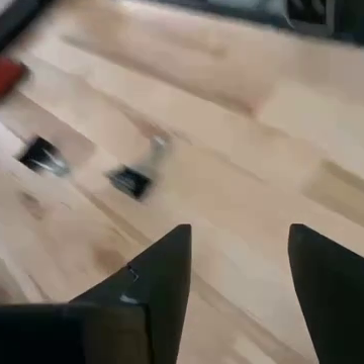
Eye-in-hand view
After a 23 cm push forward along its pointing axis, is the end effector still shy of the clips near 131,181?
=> No.
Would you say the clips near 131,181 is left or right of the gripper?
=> Left.
